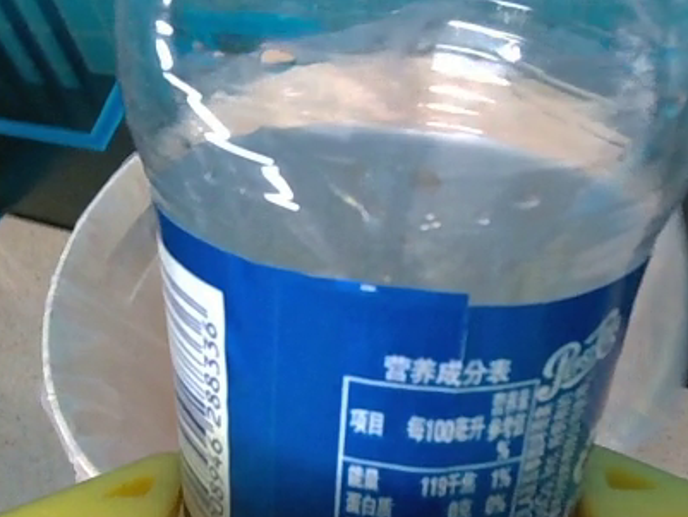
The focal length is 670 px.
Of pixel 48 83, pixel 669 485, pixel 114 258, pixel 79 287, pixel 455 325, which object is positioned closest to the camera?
pixel 455 325

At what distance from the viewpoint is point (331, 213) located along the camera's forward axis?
0.199 feet

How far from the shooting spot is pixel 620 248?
6.0 centimetres

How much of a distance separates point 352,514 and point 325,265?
0.023 metres

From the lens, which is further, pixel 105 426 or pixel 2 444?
pixel 2 444

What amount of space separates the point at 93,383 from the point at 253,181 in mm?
243

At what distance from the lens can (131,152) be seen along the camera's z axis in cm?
60.5

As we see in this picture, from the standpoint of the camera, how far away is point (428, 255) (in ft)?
0.184

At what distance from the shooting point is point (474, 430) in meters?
0.056

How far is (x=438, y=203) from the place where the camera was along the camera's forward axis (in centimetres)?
6.1

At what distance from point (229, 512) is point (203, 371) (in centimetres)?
1.5

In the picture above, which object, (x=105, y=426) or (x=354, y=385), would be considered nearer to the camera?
(x=354, y=385)

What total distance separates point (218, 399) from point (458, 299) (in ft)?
0.086

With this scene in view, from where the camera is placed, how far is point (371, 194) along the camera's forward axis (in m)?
0.063

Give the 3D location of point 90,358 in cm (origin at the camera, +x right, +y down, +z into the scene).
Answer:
(-10.9, 4.3, 29.3)

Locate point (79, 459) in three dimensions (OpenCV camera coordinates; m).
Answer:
(-0.091, 0.069, 0.235)

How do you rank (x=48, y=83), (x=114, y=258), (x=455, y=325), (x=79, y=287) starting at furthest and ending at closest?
1. (x=48, y=83)
2. (x=114, y=258)
3. (x=79, y=287)
4. (x=455, y=325)

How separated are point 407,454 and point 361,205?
0.022 meters

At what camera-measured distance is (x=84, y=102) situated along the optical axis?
1.887ft

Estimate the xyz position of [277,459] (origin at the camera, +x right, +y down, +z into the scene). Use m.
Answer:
(-0.006, 0.018, 0.062)

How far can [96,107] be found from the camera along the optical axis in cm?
57.5
